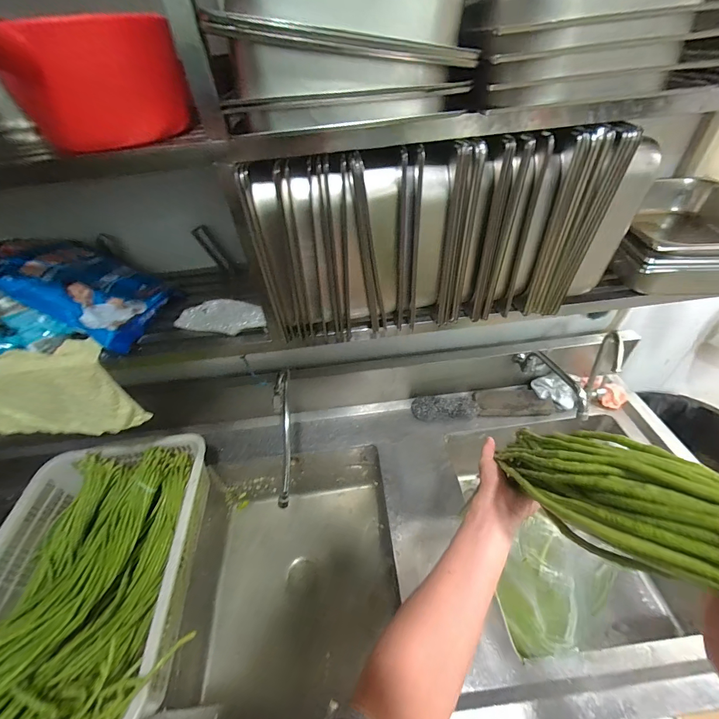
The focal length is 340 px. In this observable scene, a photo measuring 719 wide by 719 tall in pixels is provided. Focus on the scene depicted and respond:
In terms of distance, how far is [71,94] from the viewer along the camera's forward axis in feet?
1.169

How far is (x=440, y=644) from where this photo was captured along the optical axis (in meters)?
0.326

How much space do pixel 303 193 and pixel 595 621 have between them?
1.104 metres

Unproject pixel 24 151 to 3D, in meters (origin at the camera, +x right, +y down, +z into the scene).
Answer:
(-0.462, -0.287, 0.466)

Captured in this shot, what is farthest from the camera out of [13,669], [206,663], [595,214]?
[206,663]

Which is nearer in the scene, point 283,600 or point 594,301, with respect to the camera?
point 594,301

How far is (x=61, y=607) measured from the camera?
0.574 m

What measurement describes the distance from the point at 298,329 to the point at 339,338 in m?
0.070

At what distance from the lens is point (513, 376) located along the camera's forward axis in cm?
101.1

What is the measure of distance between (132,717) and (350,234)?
2.446 feet

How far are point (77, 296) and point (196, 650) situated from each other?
781 mm

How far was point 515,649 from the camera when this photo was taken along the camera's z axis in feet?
2.031

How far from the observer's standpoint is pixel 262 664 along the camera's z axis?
30.35 inches

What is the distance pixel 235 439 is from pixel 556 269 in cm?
85.3

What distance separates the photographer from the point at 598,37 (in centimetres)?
35.1

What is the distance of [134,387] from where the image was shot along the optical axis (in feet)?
2.227

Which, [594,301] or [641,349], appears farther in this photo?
[641,349]

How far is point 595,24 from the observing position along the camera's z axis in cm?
34.4

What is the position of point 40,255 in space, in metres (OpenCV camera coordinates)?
(-0.486, -0.159, 0.515)

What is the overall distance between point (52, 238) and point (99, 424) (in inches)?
12.77

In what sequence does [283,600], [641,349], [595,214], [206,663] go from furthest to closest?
[641,349], [283,600], [206,663], [595,214]

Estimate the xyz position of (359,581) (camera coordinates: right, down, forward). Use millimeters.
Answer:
(1, 576, 875)

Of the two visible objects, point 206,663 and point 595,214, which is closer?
point 595,214
